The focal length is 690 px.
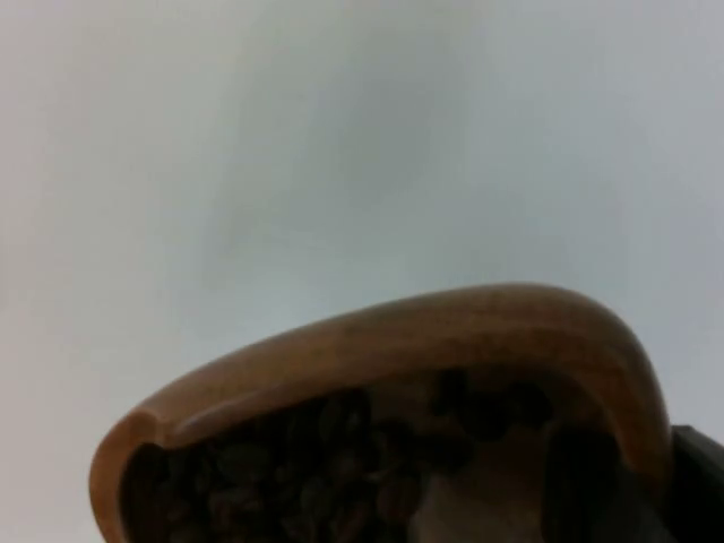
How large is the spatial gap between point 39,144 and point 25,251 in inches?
1.83

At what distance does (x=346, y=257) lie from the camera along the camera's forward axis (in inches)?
12.02

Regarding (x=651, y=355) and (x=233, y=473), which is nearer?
(x=233, y=473)

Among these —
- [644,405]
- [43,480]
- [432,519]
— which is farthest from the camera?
[43,480]

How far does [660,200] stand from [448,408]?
0.240m

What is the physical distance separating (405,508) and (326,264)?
0.618ft

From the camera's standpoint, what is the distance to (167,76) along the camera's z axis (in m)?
0.304

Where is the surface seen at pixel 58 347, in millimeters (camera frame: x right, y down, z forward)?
(-128, 24, 295)

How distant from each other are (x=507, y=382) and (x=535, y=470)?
1.8 cm

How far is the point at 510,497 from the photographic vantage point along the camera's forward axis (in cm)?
12.2

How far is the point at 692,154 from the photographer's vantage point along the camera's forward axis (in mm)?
318

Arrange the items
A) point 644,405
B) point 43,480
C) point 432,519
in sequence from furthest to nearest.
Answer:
1. point 43,480
2. point 432,519
3. point 644,405

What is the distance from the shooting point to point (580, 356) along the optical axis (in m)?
0.101

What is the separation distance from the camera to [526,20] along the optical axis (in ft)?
1.035

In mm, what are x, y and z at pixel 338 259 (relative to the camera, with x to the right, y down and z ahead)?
(-10, -14, 305)

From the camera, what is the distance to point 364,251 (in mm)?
306

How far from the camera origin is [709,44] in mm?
321

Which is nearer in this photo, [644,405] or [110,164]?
[644,405]

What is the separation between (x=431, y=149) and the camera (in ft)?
1.017

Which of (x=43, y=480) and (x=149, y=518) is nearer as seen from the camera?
(x=149, y=518)

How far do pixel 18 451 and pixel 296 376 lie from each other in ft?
0.786

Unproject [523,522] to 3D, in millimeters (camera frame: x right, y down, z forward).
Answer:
(29, 41, 124)
